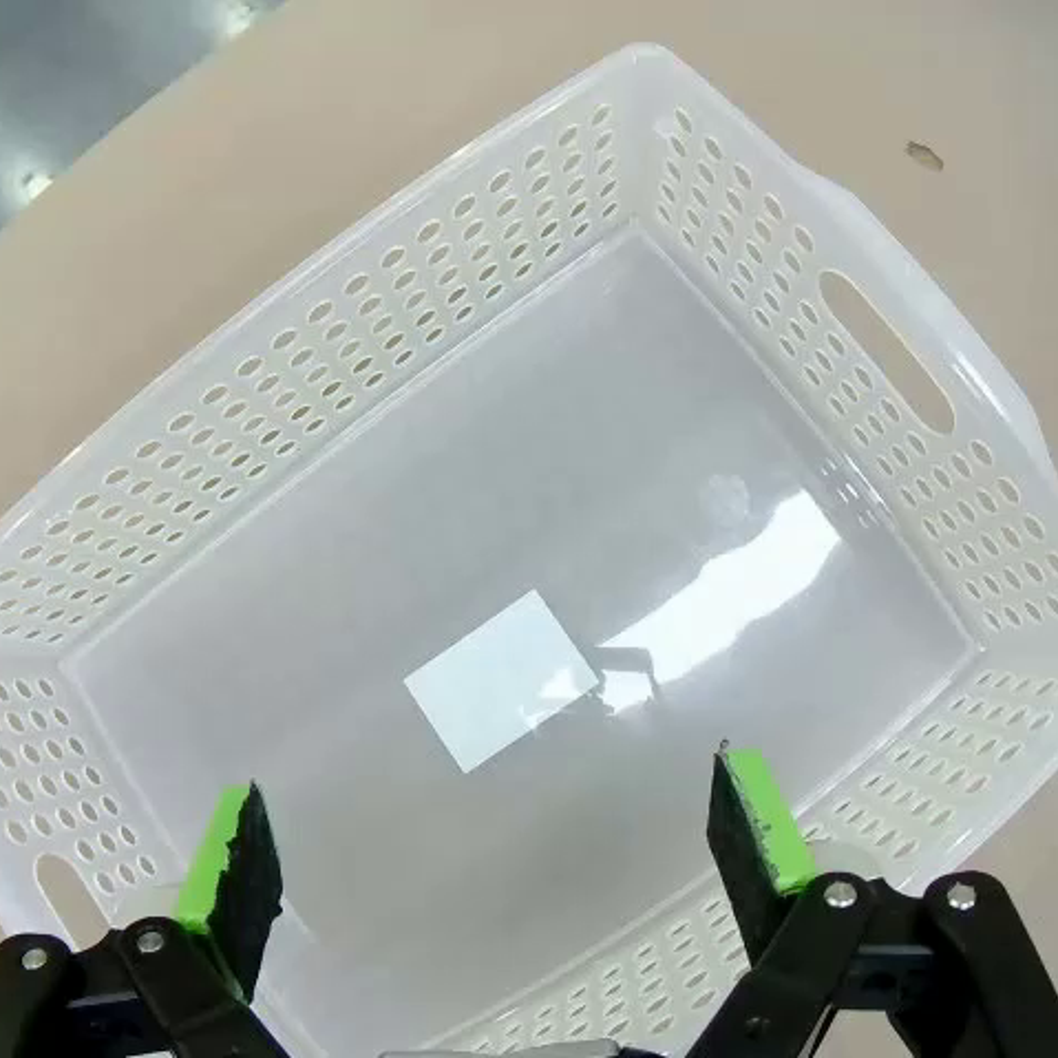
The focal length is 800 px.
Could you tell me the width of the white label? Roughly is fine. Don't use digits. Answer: Thirty-five millimetres
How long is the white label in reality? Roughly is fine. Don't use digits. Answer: Fifty millimetres
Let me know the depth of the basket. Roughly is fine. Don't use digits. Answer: Two hundred twenty millimetres
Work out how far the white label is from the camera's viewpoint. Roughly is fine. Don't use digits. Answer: Two hundred forty-four millimetres
